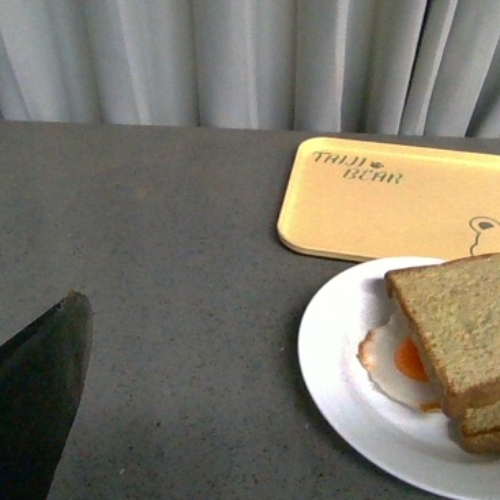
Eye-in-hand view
Hey, is the fried egg within 47 cm of your fingertips right now?
Options: Yes | No

Yes

Estimate how far from the lens the white plate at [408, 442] is.
Options: 20 cm | 12 cm | 57 cm | 34 cm

34 cm

Does the white plate lie on the left-hand or right-hand side of the gripper?
Options: right | left

right

